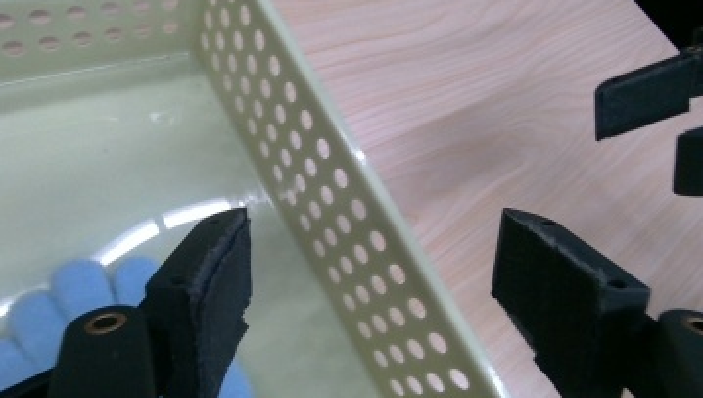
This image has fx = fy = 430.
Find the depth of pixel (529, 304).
Around 3.5 in.

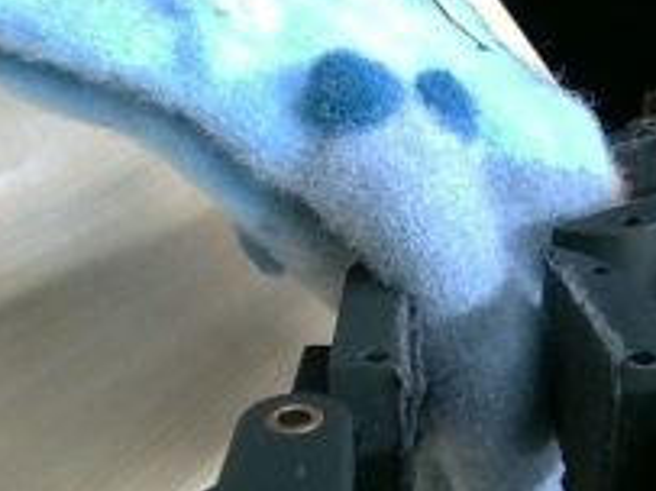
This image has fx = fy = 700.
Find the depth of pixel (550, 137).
Around 4.1 in.

